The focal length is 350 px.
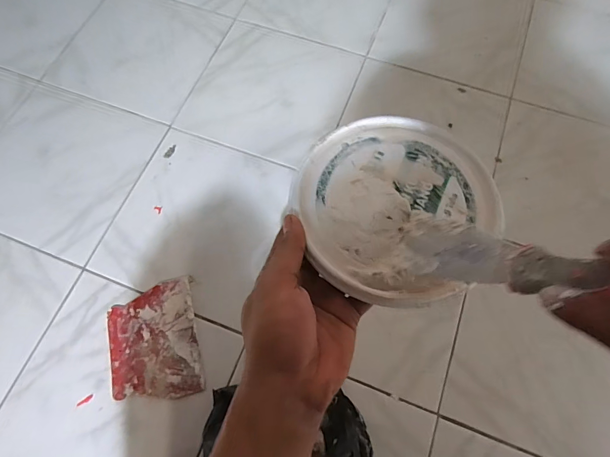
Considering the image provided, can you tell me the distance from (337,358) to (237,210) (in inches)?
17.10

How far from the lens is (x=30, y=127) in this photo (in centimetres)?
68.6

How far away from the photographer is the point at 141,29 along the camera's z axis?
0.772m

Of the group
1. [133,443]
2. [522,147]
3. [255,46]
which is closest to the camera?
[133,443]

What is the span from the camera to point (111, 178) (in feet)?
2.131

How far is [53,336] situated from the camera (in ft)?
1.822

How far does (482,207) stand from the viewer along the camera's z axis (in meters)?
0.298

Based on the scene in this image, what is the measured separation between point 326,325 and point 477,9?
843 millimetres

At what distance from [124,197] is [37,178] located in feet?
0.554

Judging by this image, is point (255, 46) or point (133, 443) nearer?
point (133, 443)

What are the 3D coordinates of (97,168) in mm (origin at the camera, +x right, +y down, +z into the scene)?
(-384, -112, 657)

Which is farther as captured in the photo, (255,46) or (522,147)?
(255,46)

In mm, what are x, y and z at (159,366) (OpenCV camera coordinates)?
(-220, 209, 536)

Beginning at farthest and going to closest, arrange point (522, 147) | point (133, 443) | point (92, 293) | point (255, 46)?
point (255, 46), point (522, 147), point (92, 293), point (133, 443)

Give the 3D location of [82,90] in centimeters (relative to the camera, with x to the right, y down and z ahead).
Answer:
(-44.8, -27.9, 71.6)

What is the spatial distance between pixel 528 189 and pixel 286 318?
60.1cm

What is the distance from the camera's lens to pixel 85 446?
0.510 m

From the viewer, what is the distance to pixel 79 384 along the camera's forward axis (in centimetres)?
53.3

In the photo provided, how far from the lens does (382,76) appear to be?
73.1 cm

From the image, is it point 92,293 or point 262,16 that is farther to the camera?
point 262,16

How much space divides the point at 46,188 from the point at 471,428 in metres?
0.812

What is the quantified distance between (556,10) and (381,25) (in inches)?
15.37

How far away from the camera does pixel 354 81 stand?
2.378ft
